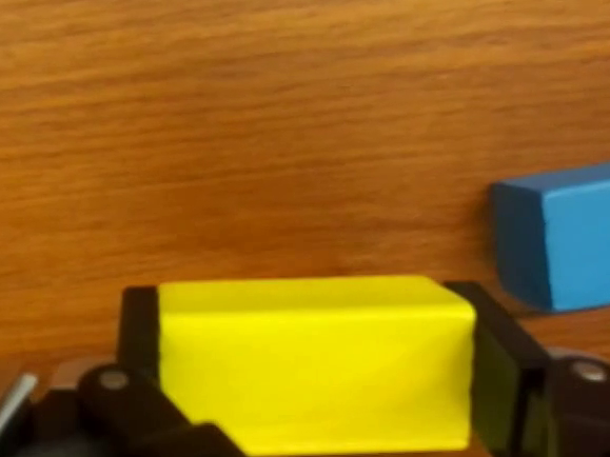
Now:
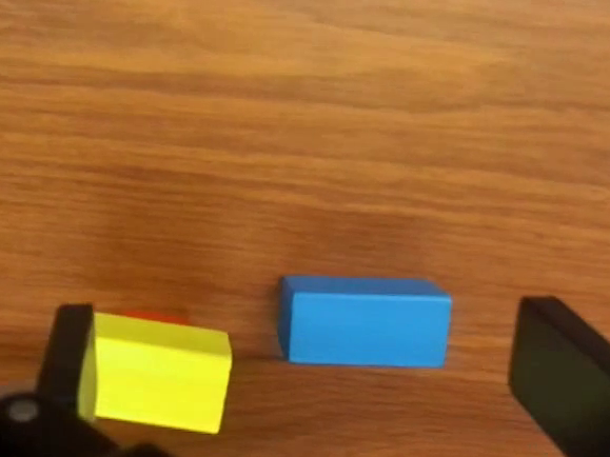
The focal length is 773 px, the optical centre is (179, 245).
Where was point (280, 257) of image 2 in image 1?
[482, 154]
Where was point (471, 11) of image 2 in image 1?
out of view
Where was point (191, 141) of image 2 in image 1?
out of view
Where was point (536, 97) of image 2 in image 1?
out of view
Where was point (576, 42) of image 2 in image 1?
out of view
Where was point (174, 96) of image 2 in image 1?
out of view
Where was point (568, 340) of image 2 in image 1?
on the gripper
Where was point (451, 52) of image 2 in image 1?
out of view
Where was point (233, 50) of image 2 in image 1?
out of view
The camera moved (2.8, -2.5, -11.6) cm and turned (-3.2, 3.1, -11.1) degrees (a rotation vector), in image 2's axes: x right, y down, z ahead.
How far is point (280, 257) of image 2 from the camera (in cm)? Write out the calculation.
Same point in image 1: (482, 154)
Lens distortion: small
With the camera's turn undone = (482, 154) rotated by (3.2, -3.1, 11.1) degrees = (452, 168)
Shift in x = 452 - 280 = 172 px
Pixels from centre = 452 - 179 = 273 px
Depth = (focal length * move right - pixels from centre * move ahead) / shift = (773 * 2.8 - 273 * (-11.6)) / 172 = (2164.4 - (-3166.8)) / 172 = 5331.2 / 172 = 31.0 cm
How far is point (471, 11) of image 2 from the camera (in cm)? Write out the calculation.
Same point in image 1: out of view, so can't triangulate
Depth by eye ~ 29.3 cm
